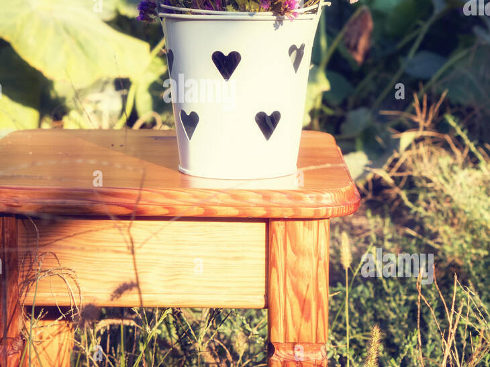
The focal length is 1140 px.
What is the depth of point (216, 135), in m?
0.89
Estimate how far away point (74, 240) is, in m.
0.90
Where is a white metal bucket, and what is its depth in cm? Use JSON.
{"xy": [237, 89], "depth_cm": 87.8}
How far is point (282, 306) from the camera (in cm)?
87.7
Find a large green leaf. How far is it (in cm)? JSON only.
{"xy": [58, 28], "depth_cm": 137.6}
